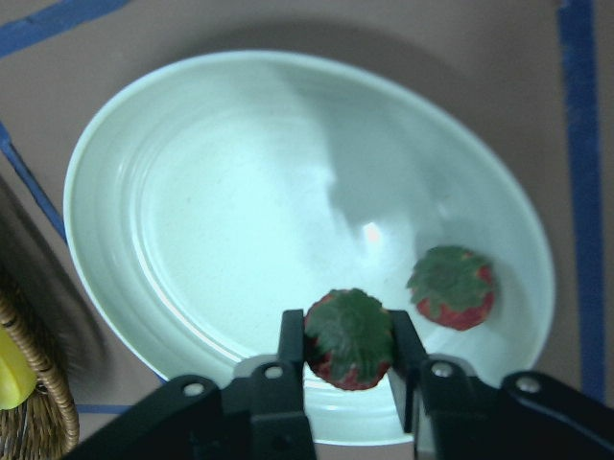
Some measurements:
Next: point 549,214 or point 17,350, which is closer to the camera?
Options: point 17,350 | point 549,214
point 549,214
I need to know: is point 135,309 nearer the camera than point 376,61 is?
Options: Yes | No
No
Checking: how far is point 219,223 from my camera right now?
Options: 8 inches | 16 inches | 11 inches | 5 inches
8 inches
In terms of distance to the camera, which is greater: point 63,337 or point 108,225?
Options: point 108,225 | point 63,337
point 63,337
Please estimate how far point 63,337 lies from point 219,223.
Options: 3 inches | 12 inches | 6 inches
6 inches
